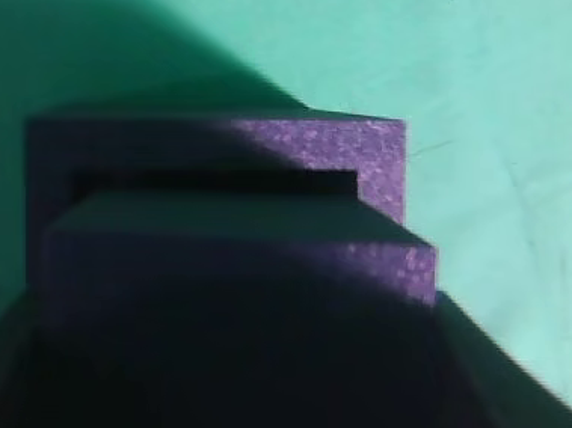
Where along the depth axis is the block near (246, 252), counting from the camera, in m? Tell me briefly.

0.107m or so.

Is the spot at pixel (279, 5) out past 0.4m from the camera?

no

Work out how far the spot at pixel (569, 124) is from the block near (246, 252). In m, please. Tell me briefly.

Around 0.191m.

Okay, the spot at pixel (97, 44) versus the spot at pixel (569, 124): which one's closer to the camera? Tell me briefly.

The spot at pixel (97, 44).

The spot at pixel (76, 424) is how far from the camera, in m? Tell me briefly.

Maybe 0.104m.

